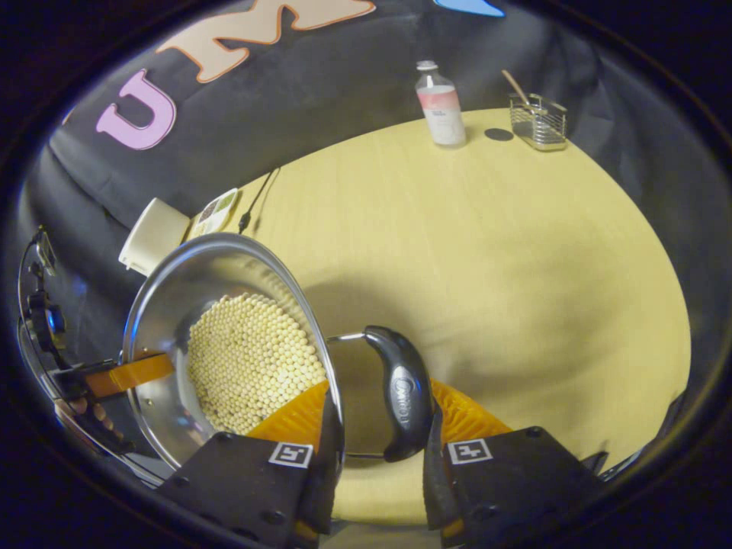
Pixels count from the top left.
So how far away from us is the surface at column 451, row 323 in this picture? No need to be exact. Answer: 9 inches, roughly.
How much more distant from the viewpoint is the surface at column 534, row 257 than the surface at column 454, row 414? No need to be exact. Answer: 5 inches farther.
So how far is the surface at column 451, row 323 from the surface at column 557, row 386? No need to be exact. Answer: I'd say 5 inches.
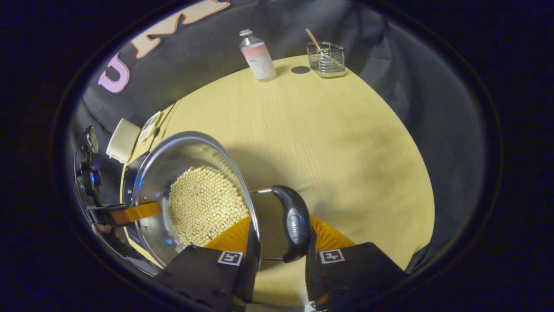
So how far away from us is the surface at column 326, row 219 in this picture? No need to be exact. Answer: 7 inches, roughly.
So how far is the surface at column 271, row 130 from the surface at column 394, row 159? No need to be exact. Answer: I'd say 9 inches.
